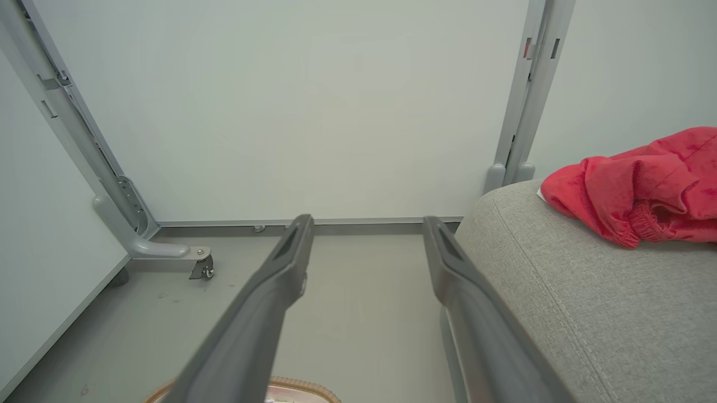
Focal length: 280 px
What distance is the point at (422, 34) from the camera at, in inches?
20.6 in.
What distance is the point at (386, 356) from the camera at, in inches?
21.1 in.
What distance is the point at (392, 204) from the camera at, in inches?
29.2 in.
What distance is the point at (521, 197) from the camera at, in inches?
14.5 in.
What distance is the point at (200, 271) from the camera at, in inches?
27.2 in.
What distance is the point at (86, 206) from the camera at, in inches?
23.3 in.
